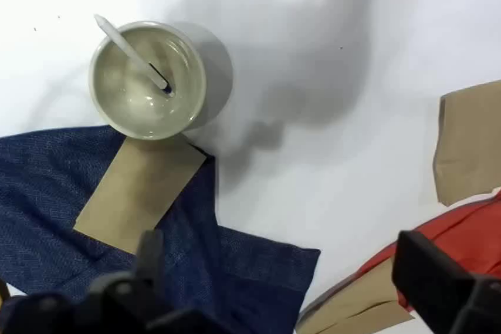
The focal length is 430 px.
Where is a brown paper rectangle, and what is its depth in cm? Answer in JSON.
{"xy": [140, 188], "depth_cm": 57.8}
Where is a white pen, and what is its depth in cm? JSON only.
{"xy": [134, 56], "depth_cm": 46.5}
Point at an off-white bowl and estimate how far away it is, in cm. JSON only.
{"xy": [137, 110], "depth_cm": 53.7}
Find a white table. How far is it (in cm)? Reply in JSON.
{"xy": [392, 173], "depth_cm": 61.5}
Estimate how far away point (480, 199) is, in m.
0.65
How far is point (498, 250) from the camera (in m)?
0.62
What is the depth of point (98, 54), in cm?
47.4
